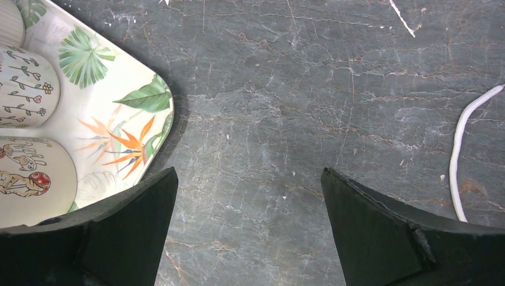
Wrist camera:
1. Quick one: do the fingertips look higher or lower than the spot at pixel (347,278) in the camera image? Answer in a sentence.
In the camera image, the fingertips appear higher than the spot at pixel (347,278).
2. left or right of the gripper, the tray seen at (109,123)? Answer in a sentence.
For alignment with the tray seen at (109,123), the direction of travel is left.
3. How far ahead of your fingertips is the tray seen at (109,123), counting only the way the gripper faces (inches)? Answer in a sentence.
The tray seen at (109,123) lies ahead of the gripper tips, along the gripper axis, by 4 in.
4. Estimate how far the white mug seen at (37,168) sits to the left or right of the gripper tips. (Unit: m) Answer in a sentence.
Centering the tool tip on the white mug seen at (37,168) calls for a sideways translation of 0.20 m to the left.
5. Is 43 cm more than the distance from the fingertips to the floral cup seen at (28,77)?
Yes
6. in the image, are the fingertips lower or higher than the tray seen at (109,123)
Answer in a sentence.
In the image, the fingertips appear lower than the tray seen at (109,123).
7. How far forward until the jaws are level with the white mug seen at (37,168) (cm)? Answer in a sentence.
To be level with the white mug seen at (37,168), the gripper must still advance 5 cm.
